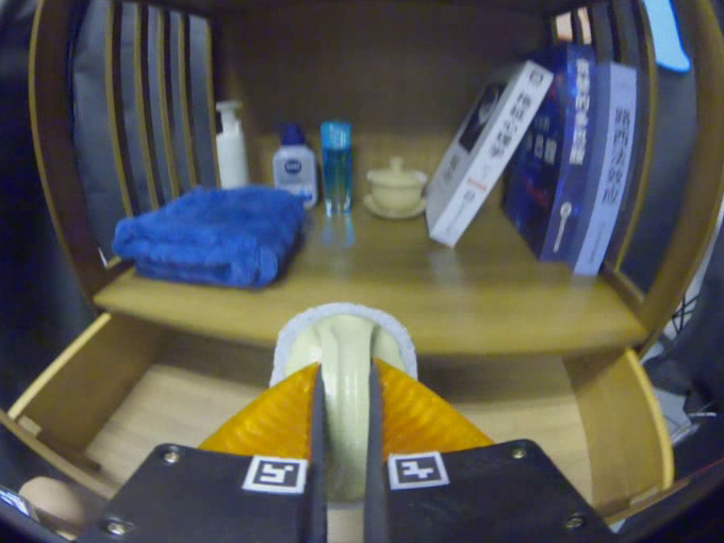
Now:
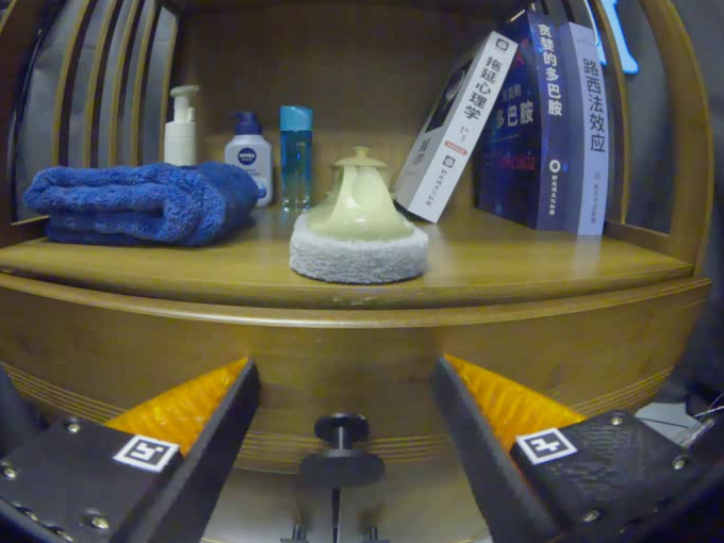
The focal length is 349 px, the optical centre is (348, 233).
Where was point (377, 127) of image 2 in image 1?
[415, 126]
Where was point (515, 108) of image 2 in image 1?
[542, 140]
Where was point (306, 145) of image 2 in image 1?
[346, 159]
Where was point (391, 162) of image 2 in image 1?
[425, 168]
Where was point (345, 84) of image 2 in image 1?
[385, 87]
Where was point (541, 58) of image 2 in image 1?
[573, 101]
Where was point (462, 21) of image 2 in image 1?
[507, 20]
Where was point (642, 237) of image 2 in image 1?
[624, 291]
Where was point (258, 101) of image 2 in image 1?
[301, 100]
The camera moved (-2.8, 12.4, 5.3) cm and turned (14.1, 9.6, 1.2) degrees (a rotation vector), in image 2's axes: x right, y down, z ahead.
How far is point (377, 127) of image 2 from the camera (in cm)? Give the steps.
In image 1: (415, 126)
Lens distortion: too large to triangulate
Depth ~ 48.1 cm
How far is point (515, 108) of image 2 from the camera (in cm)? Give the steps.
In image 1: (542, 140)
Lens distortion: too large to triangulate
Depth ~ 32.9 cm
